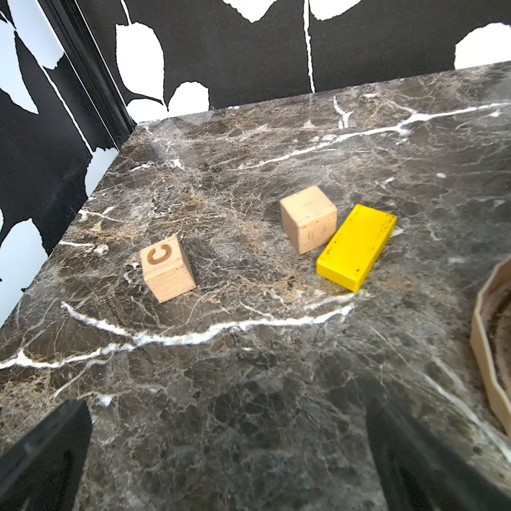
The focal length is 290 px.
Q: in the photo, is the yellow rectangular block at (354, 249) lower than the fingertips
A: no
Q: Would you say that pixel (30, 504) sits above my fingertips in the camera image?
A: no
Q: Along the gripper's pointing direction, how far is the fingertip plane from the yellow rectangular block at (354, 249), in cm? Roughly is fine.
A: 10
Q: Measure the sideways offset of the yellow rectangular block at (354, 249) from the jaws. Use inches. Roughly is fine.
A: right: 3
